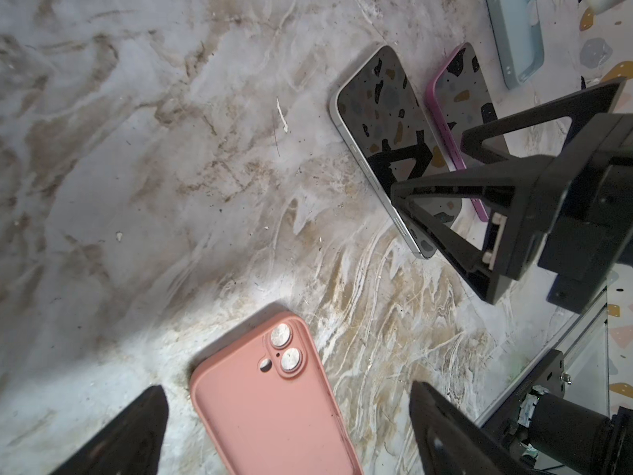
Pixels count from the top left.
**Question:** What's the z-distance of the light blue case @ [515, 20] from the camera, in cm?
**Answer:** approximately 26.4cm

**Question:** From the camera's perspective on the wrist, up or down to point at the purple-cased phone @ [457, 96]?
**Answer:** up

**Question:** distance camera the purple-cased phone @ [457, 96]
In cm, please.
**Answer:** approximately 22.6cm

